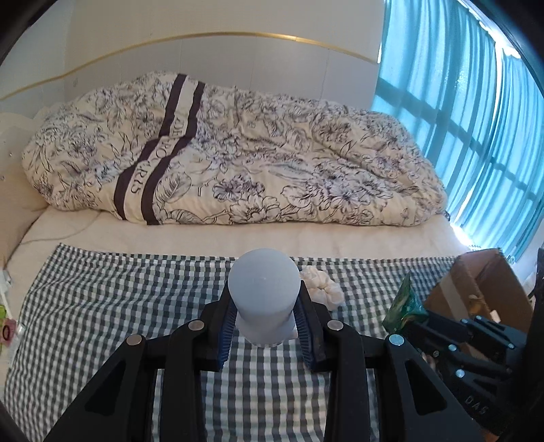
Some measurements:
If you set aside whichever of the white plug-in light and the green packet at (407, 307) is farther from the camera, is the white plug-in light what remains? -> yes
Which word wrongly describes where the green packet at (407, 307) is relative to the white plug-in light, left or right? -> left
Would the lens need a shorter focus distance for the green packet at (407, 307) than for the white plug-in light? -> no
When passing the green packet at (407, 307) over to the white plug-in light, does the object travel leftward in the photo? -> yes
